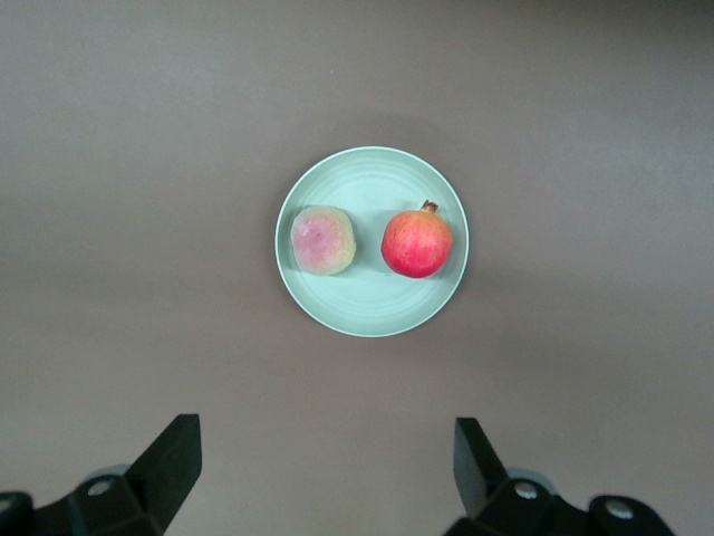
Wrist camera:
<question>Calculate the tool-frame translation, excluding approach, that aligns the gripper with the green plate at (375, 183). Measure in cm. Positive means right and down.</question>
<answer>3.2, -12.0</answer>
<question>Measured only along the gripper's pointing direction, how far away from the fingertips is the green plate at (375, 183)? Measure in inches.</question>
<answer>14.2</answer>
